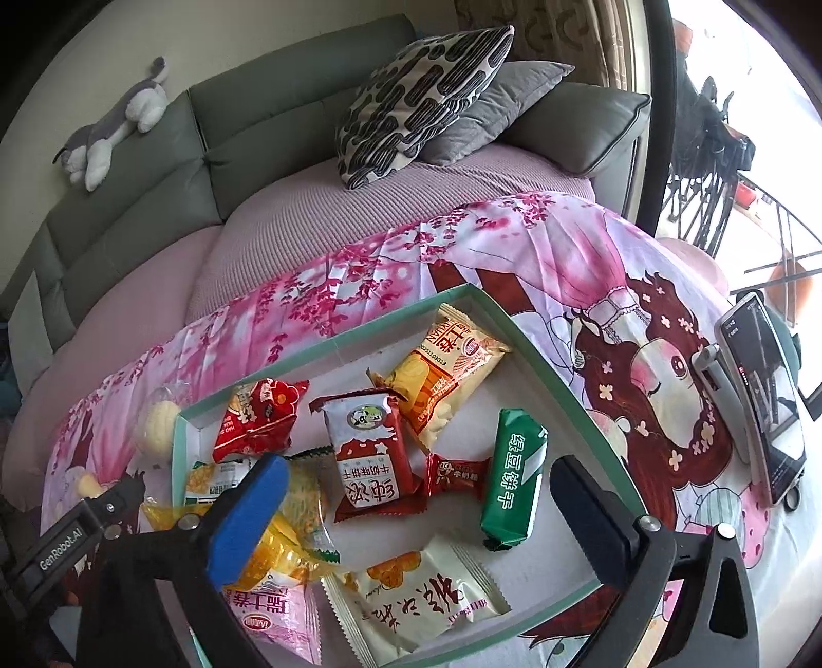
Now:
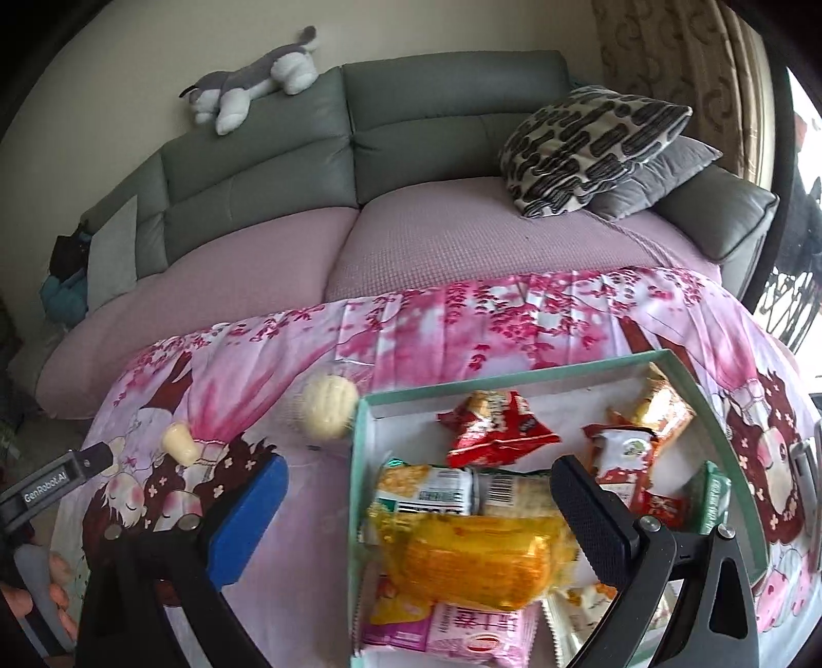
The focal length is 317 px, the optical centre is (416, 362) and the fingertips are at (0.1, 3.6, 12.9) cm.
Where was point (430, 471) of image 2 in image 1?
[215, 468]
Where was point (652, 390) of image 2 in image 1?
[426, 338]
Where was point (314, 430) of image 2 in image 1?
[150, 452]
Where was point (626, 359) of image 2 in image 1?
[409, 310]
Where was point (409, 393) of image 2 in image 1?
[209, 401]
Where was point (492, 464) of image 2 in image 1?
[260, 452]
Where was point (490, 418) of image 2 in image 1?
[243, 410]
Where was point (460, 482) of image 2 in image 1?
[235, 473]
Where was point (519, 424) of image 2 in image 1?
[264, 410]
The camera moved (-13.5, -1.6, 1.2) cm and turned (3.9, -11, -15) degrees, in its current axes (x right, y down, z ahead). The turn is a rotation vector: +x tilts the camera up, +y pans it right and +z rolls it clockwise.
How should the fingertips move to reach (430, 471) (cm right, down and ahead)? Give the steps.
In image 1: (215, 468)
Lens distortion: too large to triangulate
Depth by eye ~ 20.0 cm
Right of the camera ~ 0.9 cm
Down from the camera ~ 7.2 cm
From the fingertips = (right, down, depth) - fingertips = (0.9, 7.2, 20.0) - (0.1, 3.6, 12.9) = (0.8, 3.6, 7.1) cm
Is that point where the fingertips would close? no
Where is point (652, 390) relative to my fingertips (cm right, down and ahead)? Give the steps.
In image 1: (426, 338)
Lens distortion: too large to triangulate
Depth by eye ~ 19.6 cm
Right of the camera ~ 18.4 cm
Down from the camera ~ 2.2 cm
From the fingertips = (right, down, depth) - fingertips = (18.4, 2.2, 19.6) - (0.1, 3.6, 12.9) = (18.3, -1.4, 6.7) cm
Is that point where the fingertips would close? no
